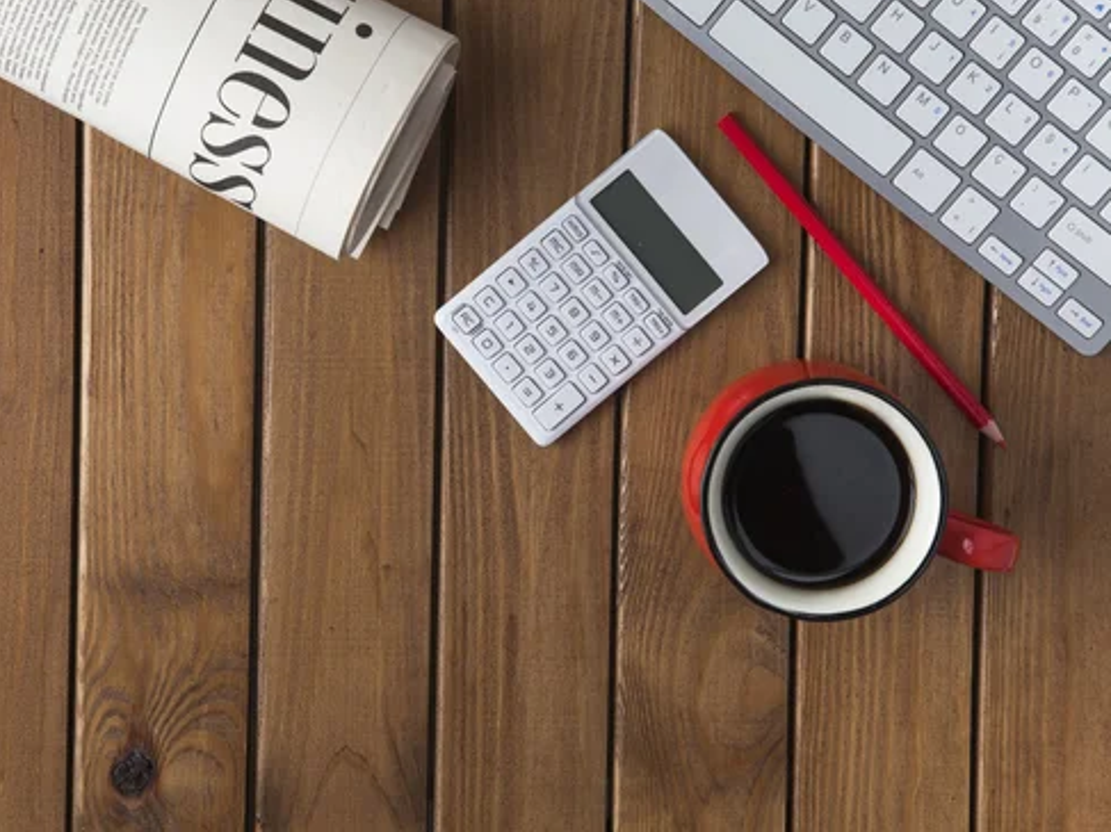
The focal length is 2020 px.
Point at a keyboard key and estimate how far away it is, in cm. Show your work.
Pixel: (811, 87)
Edges: (722, 17), (899, 160)
Apparent size = sqrt((899 - 722)^2 + (160 - 17)^2) = 228 px
Actual size: about 8.7 cm
Distance = focal length * actual size / apparent size = 2020 * 8.7 / 228 = 77.1 cm
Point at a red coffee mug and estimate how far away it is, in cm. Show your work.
Pixel: (913, 536)
Edges: (692, 434), (1007, 571)
Apparent size = sqrt((1007 - 692)^2 + (571 - 434)^2) = 344 px
Actual size: about 12.4 cm
Distance = focal length * actual size / apparent size = 2020 * 12.4 / 344 = 72.8 cm
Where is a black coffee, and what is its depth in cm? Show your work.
Pixel: (817, 493)
Edges: (735, 543), (899, 443)
Apparent size = sqrt((899 - 735)^2 + (543 - 443)^2) = 192 px
Actual size: about 7.1 cm
Distance = focal length * actual size / apparent size = 2020 * 7.1 / 192 = 74.7 cm
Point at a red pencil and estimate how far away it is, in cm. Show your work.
Pixel: (861, 281)
Edges: (722, 119), (1004, 445)
Apparent size = sqrt((1004 - 722)^2 + (445 - 119)^2) = 431 px
Actual size: about 16.7 cm
Distance = focal length * actual size / apparent size = 2020 * 16.7 / 431 = 78.3 cm
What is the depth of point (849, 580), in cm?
74.0
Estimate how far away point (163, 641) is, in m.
0.80
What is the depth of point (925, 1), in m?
0.77
